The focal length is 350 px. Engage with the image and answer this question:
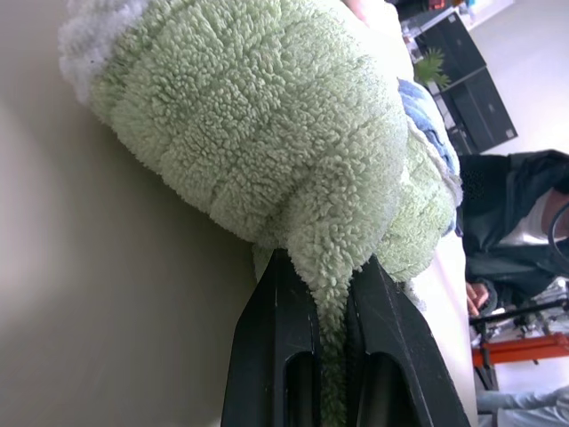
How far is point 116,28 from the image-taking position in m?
0.07

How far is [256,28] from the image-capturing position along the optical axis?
0.07 metres

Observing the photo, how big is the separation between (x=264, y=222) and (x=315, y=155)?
0.02 m

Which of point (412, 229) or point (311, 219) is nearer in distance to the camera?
point (311, 219)

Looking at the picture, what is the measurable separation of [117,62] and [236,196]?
36 millimetres

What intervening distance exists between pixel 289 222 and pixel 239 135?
0.067ft

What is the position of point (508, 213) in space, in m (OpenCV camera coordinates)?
(0.591, -0.002, 0.910)

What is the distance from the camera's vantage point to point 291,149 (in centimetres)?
7.0

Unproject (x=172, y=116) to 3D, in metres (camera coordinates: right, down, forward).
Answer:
(-0.023, -0.020, 0.071)

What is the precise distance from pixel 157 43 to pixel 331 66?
35 millimetres

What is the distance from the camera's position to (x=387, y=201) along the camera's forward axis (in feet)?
0.24

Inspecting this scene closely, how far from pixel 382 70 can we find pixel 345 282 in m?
0.05

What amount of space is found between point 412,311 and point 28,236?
0.247ft

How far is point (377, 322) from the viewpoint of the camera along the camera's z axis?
6.1 centimetres

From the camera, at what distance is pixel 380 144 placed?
0.07m

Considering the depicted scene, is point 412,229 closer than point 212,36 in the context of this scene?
No

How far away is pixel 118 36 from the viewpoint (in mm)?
67

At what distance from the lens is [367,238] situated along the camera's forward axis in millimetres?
69

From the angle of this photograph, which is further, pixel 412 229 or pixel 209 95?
pixel 412 229

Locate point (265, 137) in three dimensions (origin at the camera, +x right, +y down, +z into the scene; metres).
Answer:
(-0.004, -0.016, 0.071)

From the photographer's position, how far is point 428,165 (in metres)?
0.12
